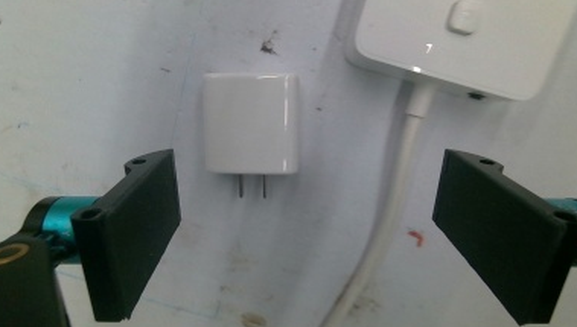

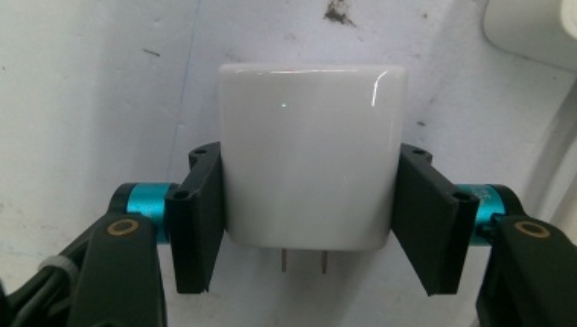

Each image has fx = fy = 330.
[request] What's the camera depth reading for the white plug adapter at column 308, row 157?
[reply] 7.9 cm
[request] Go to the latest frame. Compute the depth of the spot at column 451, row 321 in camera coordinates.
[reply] 13.0 cm
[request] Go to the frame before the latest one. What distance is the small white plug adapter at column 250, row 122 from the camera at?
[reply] 16.2 cm
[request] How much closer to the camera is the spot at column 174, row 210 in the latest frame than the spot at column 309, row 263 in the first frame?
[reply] 13.3 cm
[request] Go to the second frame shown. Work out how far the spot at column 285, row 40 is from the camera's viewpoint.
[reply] 10.1 cm
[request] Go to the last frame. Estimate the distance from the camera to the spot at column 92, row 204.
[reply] 12.0 cm
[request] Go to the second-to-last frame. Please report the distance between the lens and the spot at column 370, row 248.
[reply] 19.4 cm
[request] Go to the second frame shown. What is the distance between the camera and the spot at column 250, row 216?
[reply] 8.4 cm
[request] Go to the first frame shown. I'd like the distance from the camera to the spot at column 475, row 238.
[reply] 9.0 cm
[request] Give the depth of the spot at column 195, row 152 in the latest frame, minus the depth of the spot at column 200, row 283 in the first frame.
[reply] -11.6 cm
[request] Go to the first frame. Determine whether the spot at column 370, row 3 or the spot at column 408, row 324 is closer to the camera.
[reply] the spot at column 370, row 3
